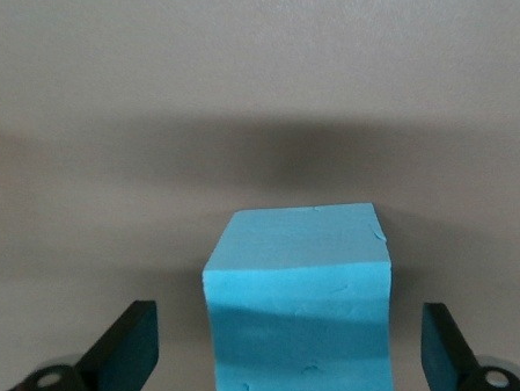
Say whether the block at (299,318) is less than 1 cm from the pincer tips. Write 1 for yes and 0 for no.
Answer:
0
